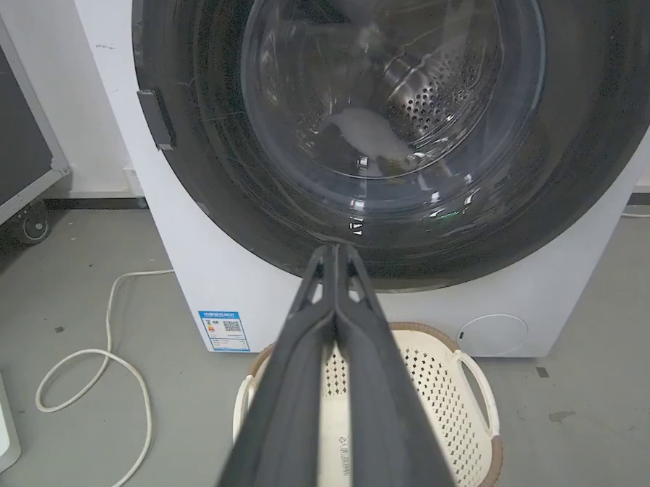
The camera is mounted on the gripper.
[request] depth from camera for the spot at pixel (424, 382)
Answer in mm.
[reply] 544 millimetres or so.
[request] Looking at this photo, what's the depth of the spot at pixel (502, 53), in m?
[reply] 0.34 metres from the camera.
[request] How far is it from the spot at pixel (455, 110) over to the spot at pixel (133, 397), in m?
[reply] approx 0.69 metres
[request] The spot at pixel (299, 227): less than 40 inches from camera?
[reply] yes
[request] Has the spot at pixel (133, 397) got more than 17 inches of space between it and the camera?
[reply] yes
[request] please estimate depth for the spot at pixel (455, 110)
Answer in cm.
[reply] Somewhere near 39 centimetres.
